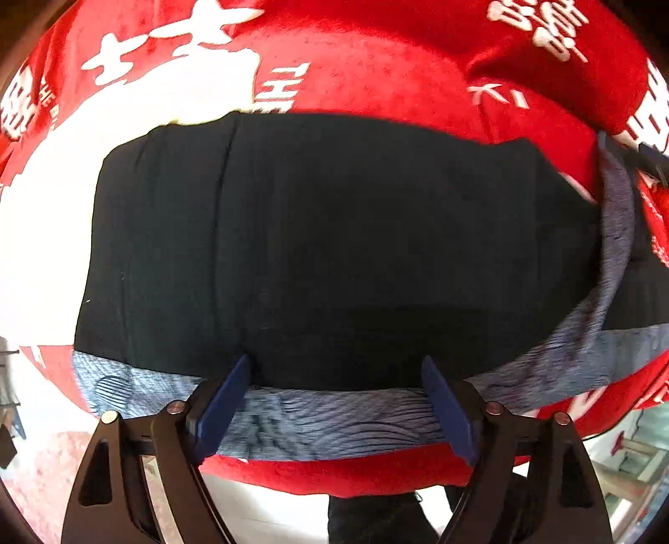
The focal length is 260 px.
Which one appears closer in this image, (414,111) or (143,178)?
(143,178)

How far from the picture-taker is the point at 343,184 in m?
0.14

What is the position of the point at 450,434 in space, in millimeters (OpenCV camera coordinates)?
(42, 55, 76)

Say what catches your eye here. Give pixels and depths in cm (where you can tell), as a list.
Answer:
- red blanket [376, 71]: 20.2 cm
- pants [335, 251]: 13.7 cm
- blue-grey wave-patterned band [326, 419]

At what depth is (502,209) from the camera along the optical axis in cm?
15.6

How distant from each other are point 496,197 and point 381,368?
0.484 ft

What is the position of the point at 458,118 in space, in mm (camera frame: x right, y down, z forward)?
(126, -170, 202)

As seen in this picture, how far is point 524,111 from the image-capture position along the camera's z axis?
22.0 centimetres

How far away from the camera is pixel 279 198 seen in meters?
0.14

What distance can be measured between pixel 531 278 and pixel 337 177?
15.2cm

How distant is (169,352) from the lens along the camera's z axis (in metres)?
0.12

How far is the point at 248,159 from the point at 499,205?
0.18 m

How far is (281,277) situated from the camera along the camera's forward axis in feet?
0.43

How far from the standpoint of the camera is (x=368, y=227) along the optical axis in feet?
0.46

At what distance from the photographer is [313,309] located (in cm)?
13.2

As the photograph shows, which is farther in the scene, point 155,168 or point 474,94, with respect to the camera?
point 474,94

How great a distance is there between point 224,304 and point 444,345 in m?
0.12
